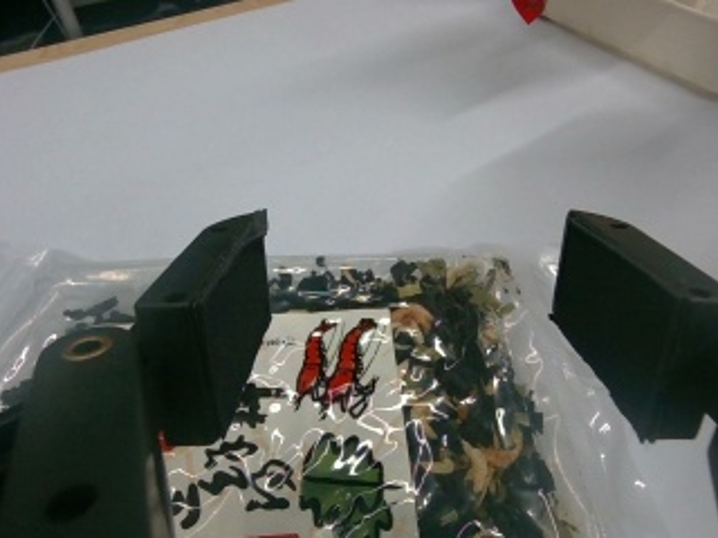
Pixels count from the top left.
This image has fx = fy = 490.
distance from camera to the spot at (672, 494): 7 inches
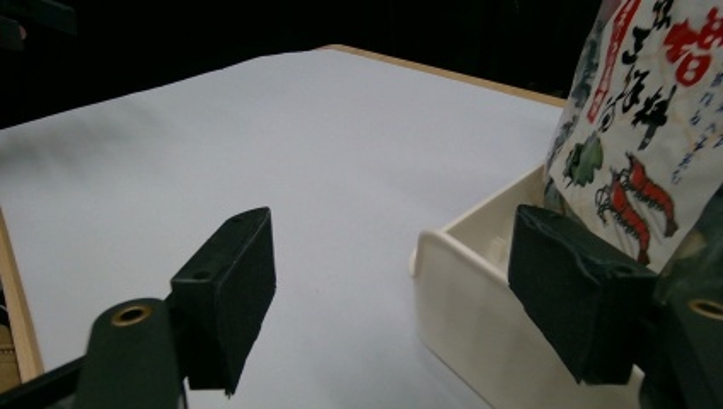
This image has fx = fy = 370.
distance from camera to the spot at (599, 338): 3 inches
